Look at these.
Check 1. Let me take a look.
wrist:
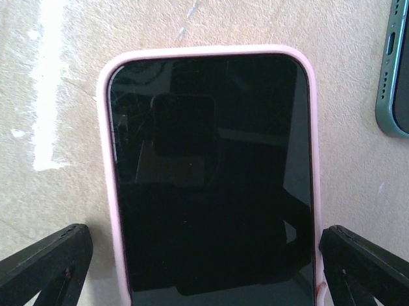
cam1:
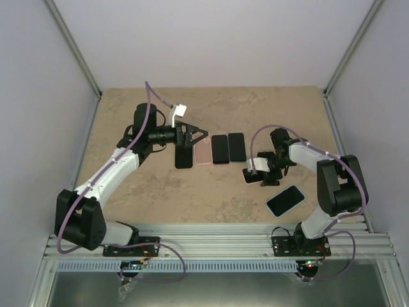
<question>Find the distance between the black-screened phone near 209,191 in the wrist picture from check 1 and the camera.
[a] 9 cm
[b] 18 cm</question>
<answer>a</answer>
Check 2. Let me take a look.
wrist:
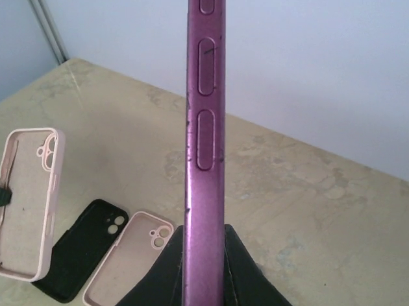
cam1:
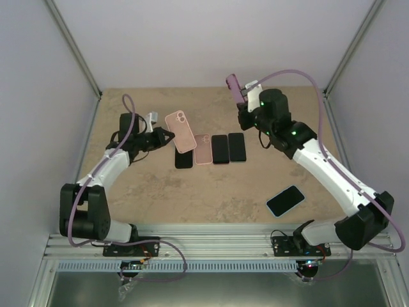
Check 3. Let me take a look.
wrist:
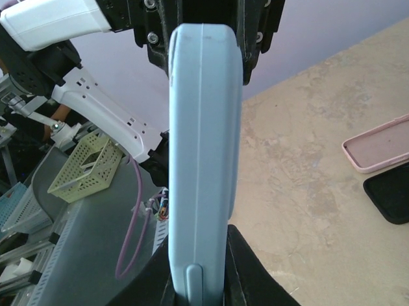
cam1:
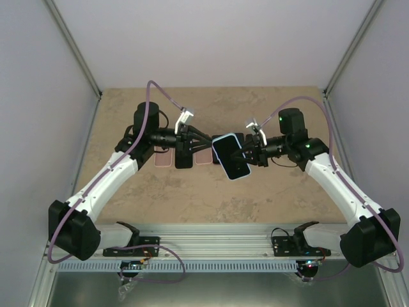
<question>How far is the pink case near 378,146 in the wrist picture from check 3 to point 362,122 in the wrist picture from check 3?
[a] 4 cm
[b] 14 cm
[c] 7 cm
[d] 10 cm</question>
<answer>c</answer>
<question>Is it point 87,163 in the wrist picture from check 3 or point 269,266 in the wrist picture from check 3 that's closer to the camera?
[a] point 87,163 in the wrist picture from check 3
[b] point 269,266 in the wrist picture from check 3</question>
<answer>b</answer>
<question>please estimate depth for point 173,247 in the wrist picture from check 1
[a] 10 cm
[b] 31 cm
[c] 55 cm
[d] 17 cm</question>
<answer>a</answer>
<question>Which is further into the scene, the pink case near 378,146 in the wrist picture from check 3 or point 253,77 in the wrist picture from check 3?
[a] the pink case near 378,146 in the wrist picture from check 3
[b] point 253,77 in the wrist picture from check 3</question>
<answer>b</answer>
